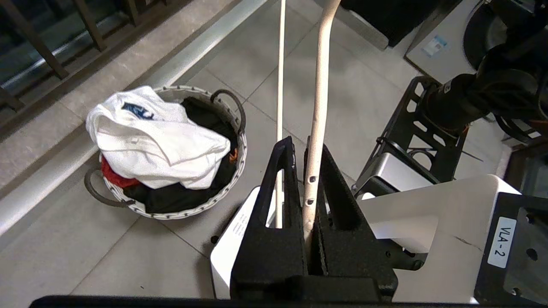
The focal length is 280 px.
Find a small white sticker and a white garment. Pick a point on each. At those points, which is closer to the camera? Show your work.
Small white sticker: at (501, 245), depth ~ 20.2 cm
White garment: at (160, 150), depth ~ 62.3 cm
Compare the depths: 20.2 < 62.3
Closer: small white sticker
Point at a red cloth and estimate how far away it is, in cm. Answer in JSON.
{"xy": [122, 182], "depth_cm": 67.2}
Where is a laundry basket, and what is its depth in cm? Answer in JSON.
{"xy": [174, 94], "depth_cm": 77.6}
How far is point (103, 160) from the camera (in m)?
0.655
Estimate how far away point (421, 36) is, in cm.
142.9
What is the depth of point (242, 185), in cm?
107.2
